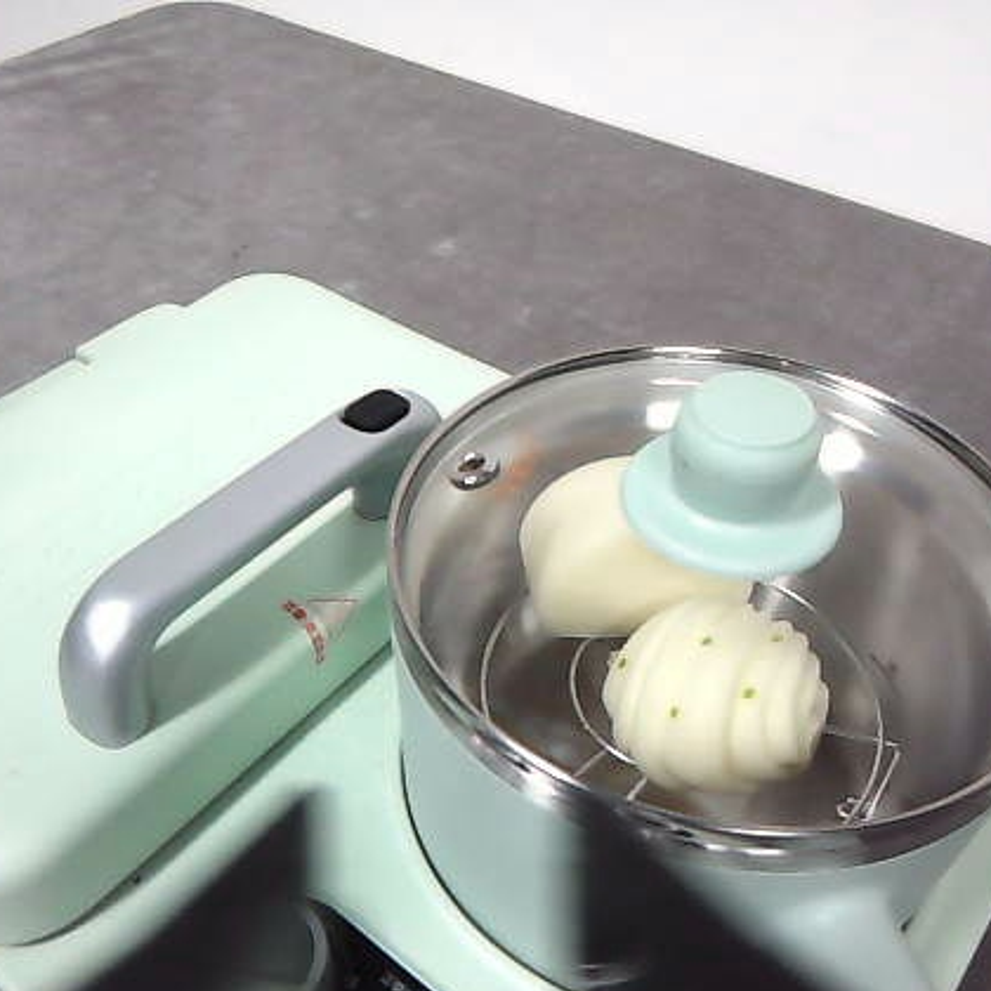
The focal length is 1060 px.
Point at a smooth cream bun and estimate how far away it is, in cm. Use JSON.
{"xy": [591, 539], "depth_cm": 28.7}
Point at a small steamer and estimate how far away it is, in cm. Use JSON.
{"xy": [727, 782], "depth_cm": 25.5}
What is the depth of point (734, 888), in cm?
21.3
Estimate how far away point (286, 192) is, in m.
0.68
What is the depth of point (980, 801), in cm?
21.2
